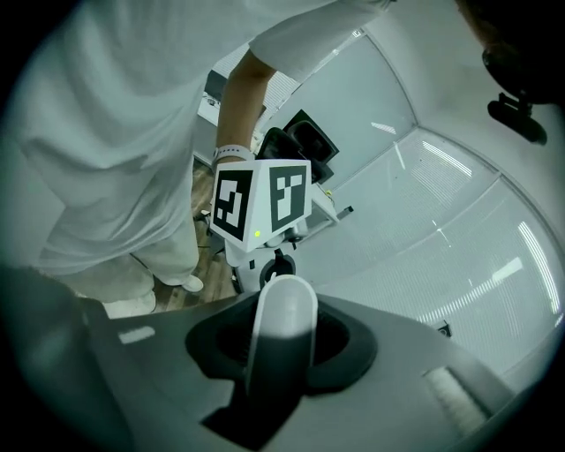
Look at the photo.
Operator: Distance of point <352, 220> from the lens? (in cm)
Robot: 134.2 centimetres.
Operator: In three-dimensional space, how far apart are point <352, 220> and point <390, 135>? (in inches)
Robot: 47.8 inches.
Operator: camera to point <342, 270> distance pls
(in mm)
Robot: 1192 millimetres.
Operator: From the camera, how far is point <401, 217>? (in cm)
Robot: 94.7 centimetres.
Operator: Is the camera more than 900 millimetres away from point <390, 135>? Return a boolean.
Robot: True
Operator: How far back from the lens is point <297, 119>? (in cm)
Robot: 112.2 centimetres.
